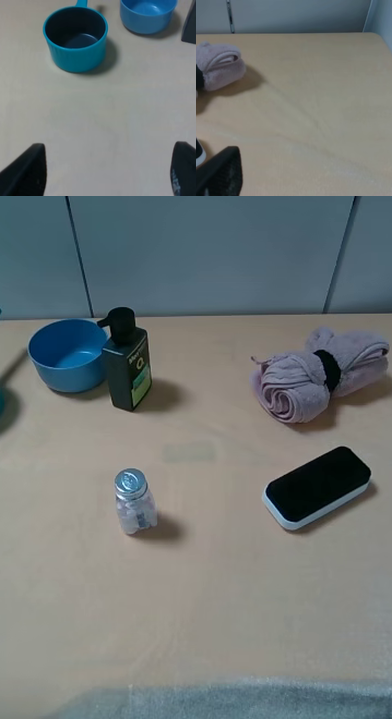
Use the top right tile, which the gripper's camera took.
- In image terms, is the towel near (215, 65) left of the end effector?
A: No B: Yes
- B
- How far ahead along the tool axis is the towel near (215, 65) from the TCP?
A: 8.9 cm B: 17.3 cm C: 33.8 cm
- C
